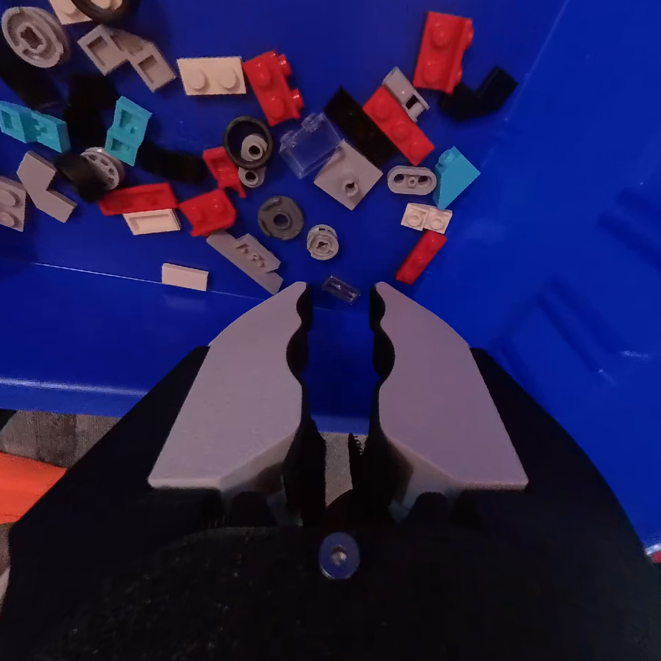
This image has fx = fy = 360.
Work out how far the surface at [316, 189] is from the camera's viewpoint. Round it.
~5 inches
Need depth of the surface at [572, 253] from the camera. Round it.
~3 inches
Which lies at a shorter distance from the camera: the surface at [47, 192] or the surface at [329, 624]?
the surface at [329, 624]
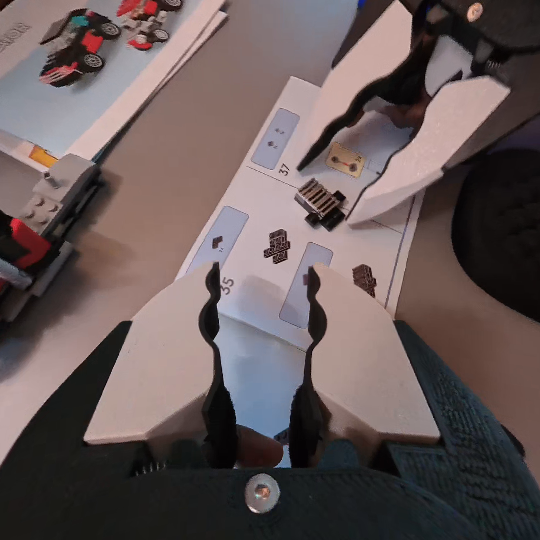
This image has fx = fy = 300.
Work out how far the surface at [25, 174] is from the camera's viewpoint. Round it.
~7 inches
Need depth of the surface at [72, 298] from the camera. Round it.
~6 inches
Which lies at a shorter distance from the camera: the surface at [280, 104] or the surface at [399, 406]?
the surface at [399, 406]
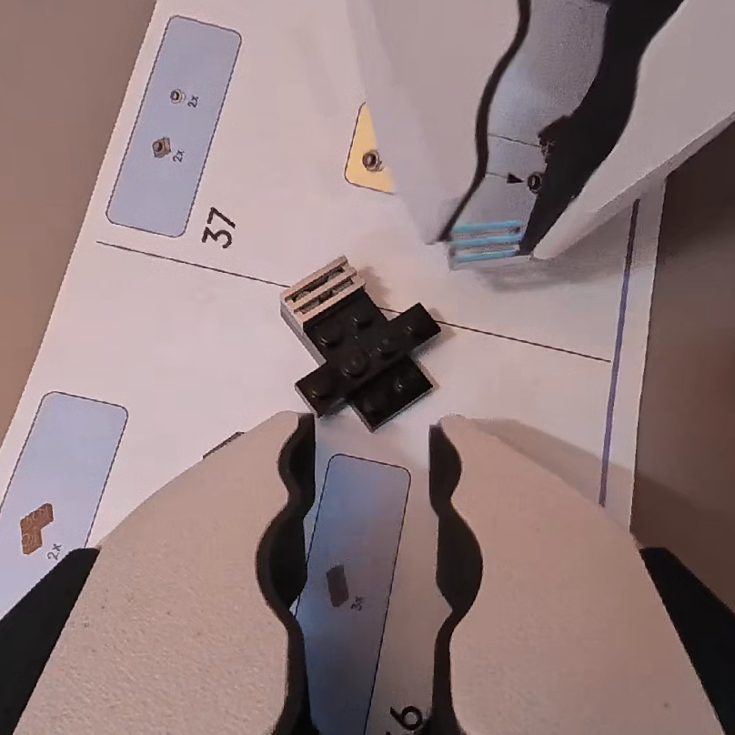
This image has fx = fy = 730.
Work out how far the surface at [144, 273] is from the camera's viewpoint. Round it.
~6 inches
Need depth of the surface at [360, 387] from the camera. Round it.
~6 inches
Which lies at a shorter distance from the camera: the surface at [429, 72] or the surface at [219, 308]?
the surface at [429, 72]
